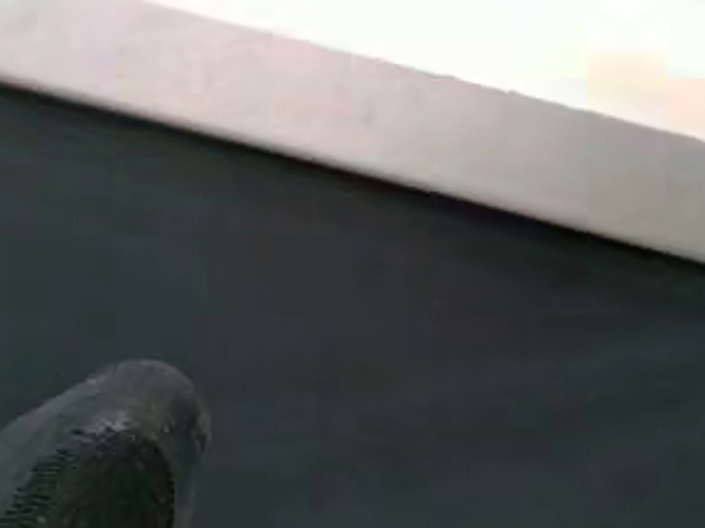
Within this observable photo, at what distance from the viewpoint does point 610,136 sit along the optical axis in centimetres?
26.8

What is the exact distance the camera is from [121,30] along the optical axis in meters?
0.287

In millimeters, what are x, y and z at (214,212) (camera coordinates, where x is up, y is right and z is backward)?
(14, -36, -273)

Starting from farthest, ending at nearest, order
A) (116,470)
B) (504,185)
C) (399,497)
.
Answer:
(504,185), (399,497), (116,470)

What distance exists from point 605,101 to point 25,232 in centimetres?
15.3

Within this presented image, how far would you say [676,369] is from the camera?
0.806ft

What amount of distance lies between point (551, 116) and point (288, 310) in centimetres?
8.9

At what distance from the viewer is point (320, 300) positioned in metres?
0.248

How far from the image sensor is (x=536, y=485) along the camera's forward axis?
208 millimetres

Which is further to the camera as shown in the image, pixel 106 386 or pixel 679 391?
pixel 679 391

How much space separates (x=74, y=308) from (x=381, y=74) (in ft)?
0.334

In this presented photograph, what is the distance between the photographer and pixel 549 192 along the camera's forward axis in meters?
0.281

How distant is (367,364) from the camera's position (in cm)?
23.2

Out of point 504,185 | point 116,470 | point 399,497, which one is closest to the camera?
point 116,470

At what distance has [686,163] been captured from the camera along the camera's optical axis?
26.8 centimetres

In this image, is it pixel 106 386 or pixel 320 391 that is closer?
pixel 106 386

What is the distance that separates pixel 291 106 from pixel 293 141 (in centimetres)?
1.0

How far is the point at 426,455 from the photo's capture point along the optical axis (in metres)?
0.210

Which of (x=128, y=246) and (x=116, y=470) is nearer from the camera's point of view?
(x=116, y=470)

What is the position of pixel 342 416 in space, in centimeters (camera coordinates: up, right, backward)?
(-3.3, -0.2, -21.6)

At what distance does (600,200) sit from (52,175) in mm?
148

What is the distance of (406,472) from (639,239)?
0.116 meters

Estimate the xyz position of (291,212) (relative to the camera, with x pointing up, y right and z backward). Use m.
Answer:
(0.014, -0.016, -0.279)
